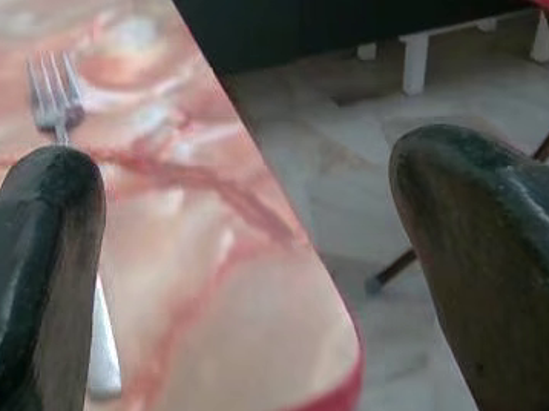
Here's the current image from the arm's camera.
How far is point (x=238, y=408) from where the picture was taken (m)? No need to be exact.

0.16

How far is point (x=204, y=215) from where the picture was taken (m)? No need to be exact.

0.22

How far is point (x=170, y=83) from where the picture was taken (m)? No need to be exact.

0.30

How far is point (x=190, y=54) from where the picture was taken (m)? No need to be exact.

0.33

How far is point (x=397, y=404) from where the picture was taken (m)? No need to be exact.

0.99

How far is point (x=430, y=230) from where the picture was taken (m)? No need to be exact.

0.10

